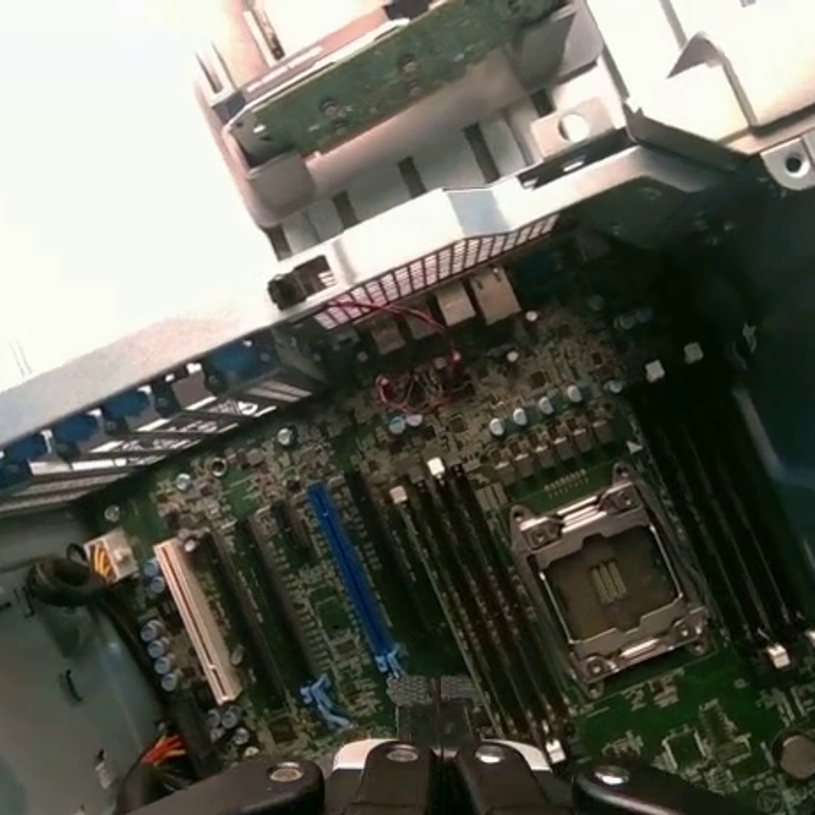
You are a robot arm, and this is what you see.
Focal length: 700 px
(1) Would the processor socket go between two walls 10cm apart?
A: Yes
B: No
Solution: A
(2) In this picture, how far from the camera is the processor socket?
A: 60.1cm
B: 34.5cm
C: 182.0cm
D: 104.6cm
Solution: B
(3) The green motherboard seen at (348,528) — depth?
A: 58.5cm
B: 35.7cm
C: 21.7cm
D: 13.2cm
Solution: B
